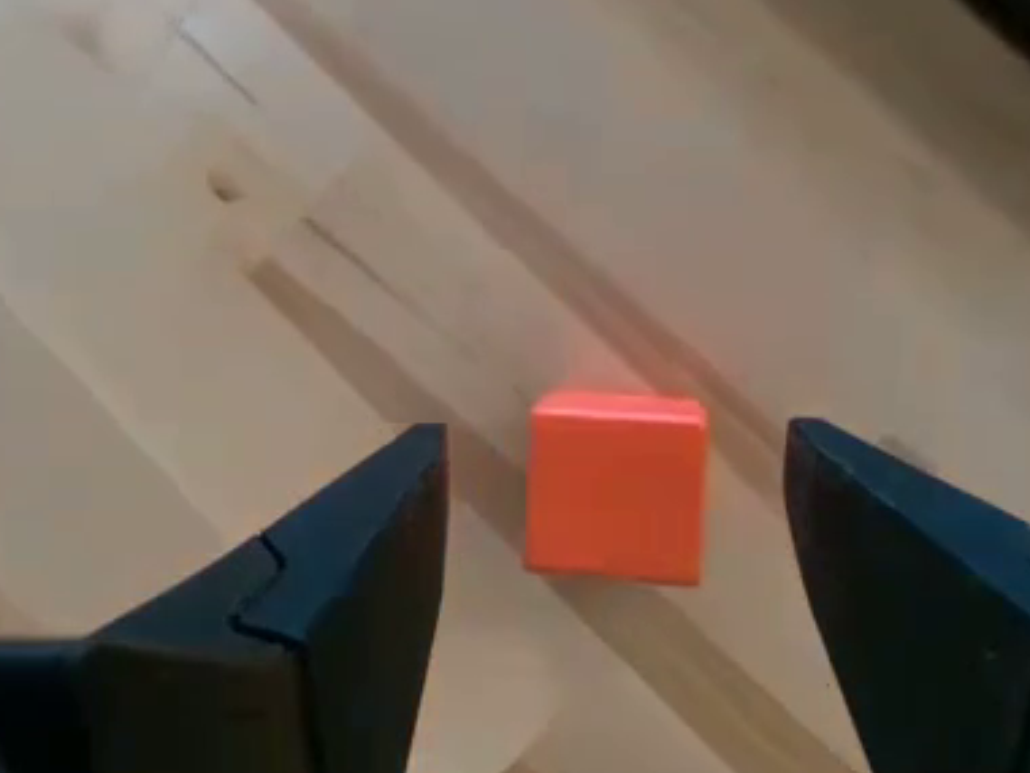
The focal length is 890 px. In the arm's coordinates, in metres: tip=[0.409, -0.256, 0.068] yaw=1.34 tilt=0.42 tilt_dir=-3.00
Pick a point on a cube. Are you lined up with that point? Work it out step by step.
Cube: pixel (619, 443)
Spot straight below the gripper: (645, 425)
Gap right in the picture: about -0.004 m
Gap up in the picture: about -0.003 m
Picture right, in the arm's axes = (cos(yaw), sin(yaw)) = (cos(1.34), sin(1.34)) = (0.229, 0.973)
Picture up, in the arm's axes = (-sin(yaw), cos(yaw)) = (-0.973, 0.229)
Move = gap right * picture right + gap up * picture up = -0.004 * (0.229, 0.973) + (-0.003) * (-0.973, 0.229) = (0.002, -0.005) m
Goal = tip + move = (0.409, -0.256) + (0.002, -0.005) = (0.411, -0.261) m
Distance to move = sqrt(0.002^2 + (-0.005)^2) = 0.005 m
Lined up (within 0.02 m)? 0.005 < 0.02, so yes
